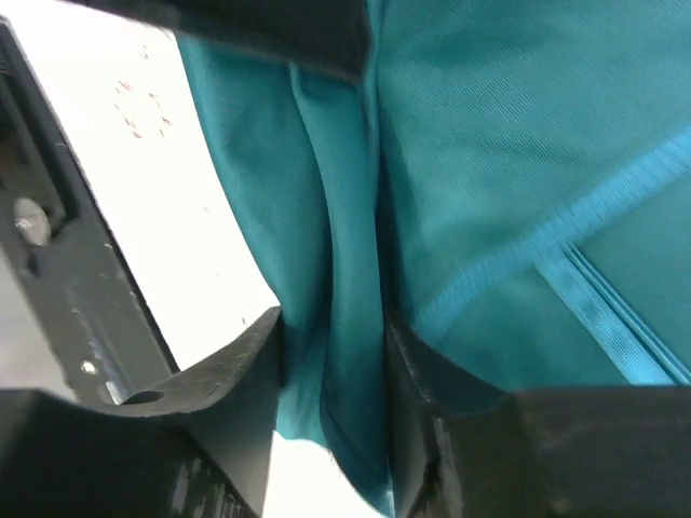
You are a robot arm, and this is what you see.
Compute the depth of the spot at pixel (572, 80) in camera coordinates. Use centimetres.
10.5 cm
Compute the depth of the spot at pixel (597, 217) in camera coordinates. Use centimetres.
11.1 cm
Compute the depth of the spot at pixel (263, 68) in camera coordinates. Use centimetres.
11.6 cm
